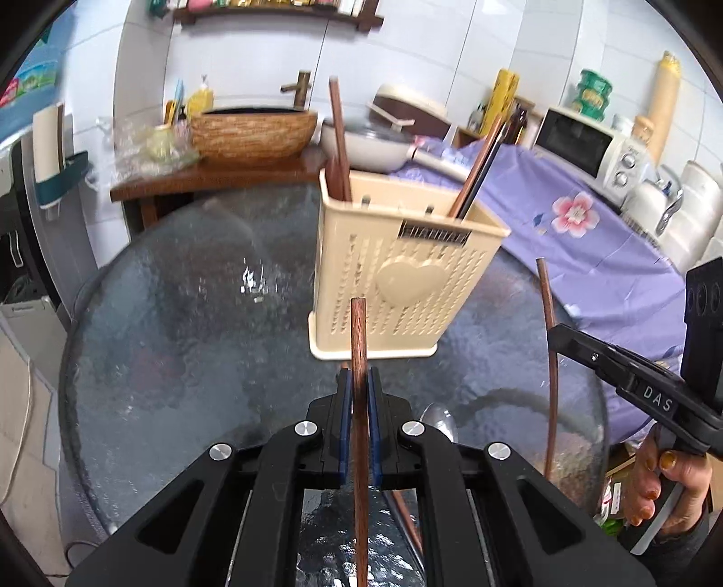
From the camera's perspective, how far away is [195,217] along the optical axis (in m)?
0.408

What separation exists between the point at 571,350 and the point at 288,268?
32.3cm

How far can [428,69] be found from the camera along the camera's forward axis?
83.9 cm

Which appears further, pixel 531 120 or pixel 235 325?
pixel 531 120

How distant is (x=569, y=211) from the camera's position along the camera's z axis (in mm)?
639

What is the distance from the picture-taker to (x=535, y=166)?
75.0cm

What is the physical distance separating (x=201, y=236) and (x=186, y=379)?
24.9 cm

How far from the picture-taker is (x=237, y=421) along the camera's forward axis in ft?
0.646

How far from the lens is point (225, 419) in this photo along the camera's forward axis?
0.640ft

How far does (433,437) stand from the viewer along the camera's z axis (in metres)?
0.073

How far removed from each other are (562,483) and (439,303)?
244mm

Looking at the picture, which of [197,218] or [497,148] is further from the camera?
[197,218]

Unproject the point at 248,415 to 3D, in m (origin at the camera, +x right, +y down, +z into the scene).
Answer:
(-0.093, 0.092, 0.203)

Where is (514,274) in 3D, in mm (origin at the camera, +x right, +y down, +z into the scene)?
(300, -58, 481)

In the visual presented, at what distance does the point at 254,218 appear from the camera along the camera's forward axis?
0.433 m

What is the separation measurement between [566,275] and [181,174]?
103.7 centimetres

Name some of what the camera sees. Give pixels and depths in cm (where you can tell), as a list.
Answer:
- metal spoon [441, 418]: 21.0 cm
- glass worktop [181, 343]
- cream utensil holder [398, 280]: 20.2 cm
- brown wooden chopstick [359, 334]: 12.6 cm
